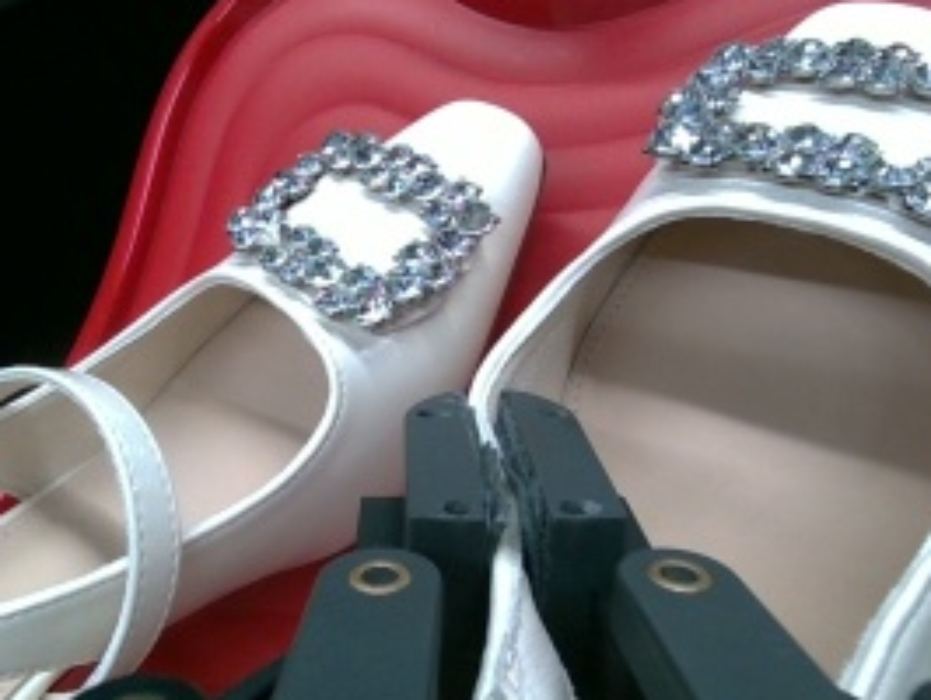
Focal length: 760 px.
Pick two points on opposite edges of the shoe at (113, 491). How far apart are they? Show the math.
Real size ≈ 5.5 cm
Opposite edges: (30, 369), (192, 606)
Size in the image = √((192 - 30)² + (606 - 369)²) = 287 px
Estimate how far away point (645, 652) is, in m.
0.07
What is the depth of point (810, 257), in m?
0.14
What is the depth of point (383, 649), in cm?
6.3
